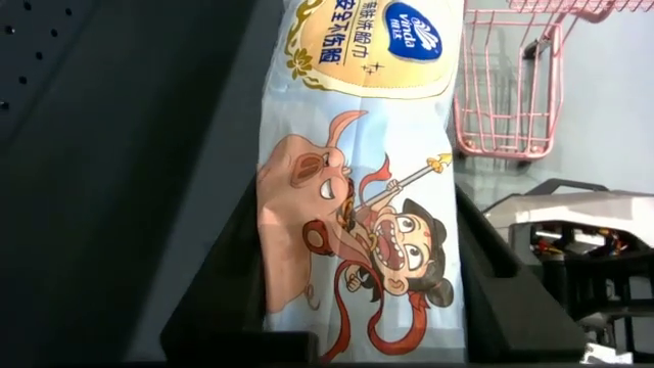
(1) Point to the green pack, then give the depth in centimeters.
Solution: not in this picture
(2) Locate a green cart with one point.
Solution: no green cart visible
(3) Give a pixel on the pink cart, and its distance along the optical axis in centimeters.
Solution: (510, 82), 126.8 centimetres
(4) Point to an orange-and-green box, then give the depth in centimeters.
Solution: not found
